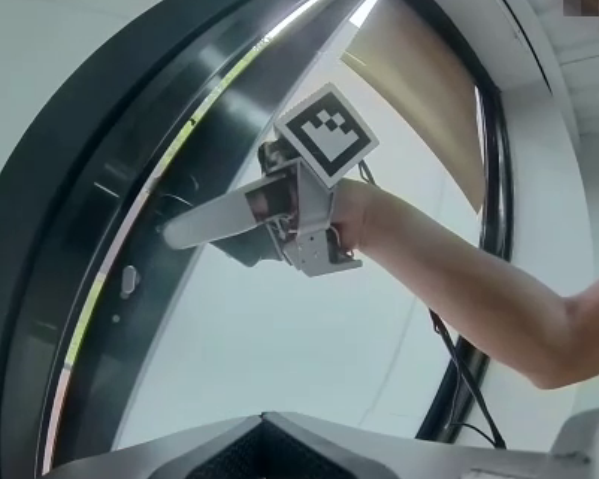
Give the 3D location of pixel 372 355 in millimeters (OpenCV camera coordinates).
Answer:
(140, 203, 370)

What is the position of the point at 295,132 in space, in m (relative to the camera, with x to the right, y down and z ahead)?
(-0.002, -0.080, 0.166)

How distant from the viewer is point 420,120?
54.2 centimetres

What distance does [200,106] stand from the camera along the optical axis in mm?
241

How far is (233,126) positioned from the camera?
27.8 centimetres

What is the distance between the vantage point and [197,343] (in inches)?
8.98

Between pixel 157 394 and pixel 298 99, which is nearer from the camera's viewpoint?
pixel 157 394

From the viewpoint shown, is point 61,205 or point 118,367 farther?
point 118,367

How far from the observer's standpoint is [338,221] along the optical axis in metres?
0.211

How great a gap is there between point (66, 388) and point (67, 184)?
221 mm

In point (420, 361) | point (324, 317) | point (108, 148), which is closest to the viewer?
point (108, 148)

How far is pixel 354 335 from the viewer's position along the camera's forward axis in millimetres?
353

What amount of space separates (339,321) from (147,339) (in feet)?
0.910

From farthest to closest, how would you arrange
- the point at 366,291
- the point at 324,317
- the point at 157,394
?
the point at 366,291
the point at 324,317
the point at 157,394

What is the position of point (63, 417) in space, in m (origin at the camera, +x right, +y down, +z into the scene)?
(-0.264, 0.191, 0.113)

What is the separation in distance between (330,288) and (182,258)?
0.714 ft

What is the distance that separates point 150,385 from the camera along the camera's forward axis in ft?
0.608

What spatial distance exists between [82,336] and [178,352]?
0.365ft

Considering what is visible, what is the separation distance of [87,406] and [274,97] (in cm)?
47.9

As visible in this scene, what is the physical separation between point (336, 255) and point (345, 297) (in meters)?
0.164

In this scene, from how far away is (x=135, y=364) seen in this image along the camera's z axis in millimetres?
179

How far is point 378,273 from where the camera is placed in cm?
39.6

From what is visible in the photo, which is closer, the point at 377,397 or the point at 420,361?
the point at 377,397
